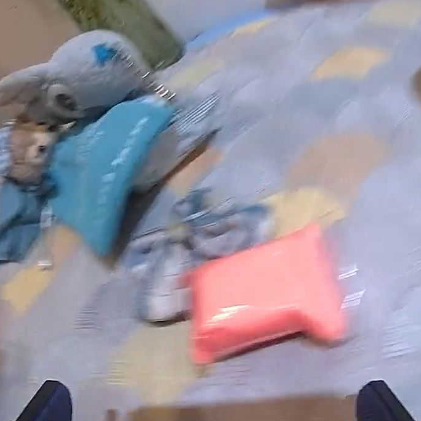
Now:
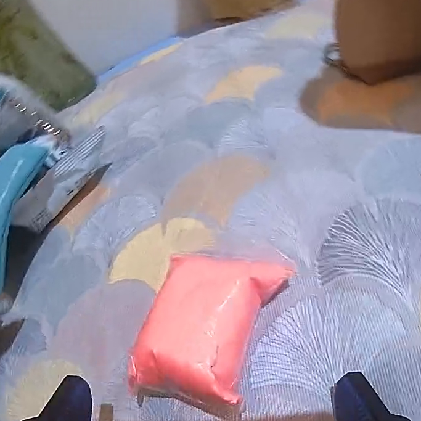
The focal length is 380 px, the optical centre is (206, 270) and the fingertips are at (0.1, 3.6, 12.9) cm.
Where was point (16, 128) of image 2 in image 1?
[125, 86]
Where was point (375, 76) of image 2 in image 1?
out of view
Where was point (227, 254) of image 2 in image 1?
[359, 227]
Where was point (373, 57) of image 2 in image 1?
out of view
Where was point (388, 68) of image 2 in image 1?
out of view
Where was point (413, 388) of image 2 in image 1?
out of view
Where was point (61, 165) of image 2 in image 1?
[176, 126]
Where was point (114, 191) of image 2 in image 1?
[226, 157]
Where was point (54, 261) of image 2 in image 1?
[166, 223]
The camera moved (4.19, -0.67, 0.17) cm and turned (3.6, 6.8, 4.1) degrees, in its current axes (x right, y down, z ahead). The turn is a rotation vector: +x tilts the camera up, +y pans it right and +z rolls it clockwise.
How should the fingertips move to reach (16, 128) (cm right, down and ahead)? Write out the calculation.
In image 1: (125, 86)
Lens distortion: too large to triangulate
Estimated depth ≈ 23.9 cm
Right of the camera ≈ -13.9 cm
Down from the camera ≈ -10.4 cm
From the fingertips = (right, down, depth) − fingertips = (-13.9, -10.4, 23.9) − (0.1, 3.6, 12.9) = (-14.0, -14.0, 11.0) cm
Between the fingers? no
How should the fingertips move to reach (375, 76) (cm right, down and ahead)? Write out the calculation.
In image 1: out of view, so can't triangulate
Estimated depth ≈ 20.2 cm
Right of the camera ≈ 10.7 cm
Down from the camera ≈ -12.3 cm
From the fingertips = (right, down, depth) − fingertips = (10.7, -12.3, 20.2) − (0.1, 3.6, 12.9) = (10.6, -15.9, 7.3) cm
Between the fingers? no
